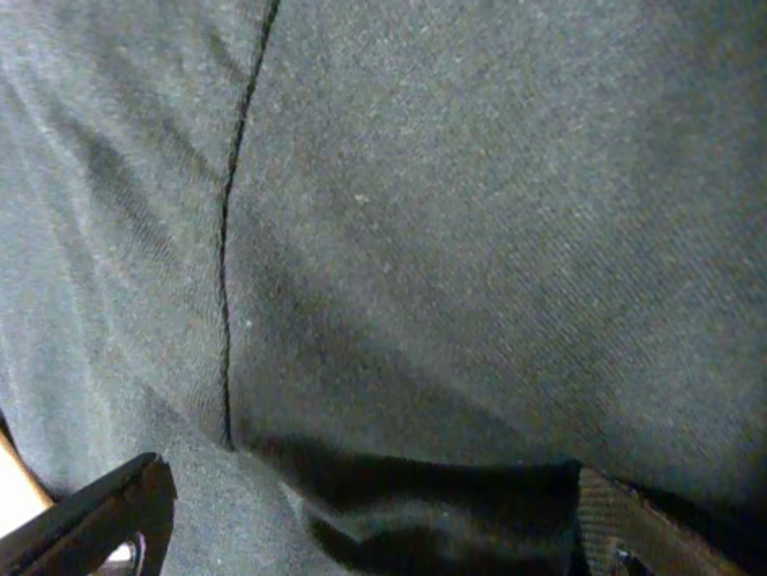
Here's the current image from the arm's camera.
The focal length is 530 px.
<question>How far back from the lens is the black garment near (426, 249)? No need to be exact.</question>
<answer>3 inches</answer>
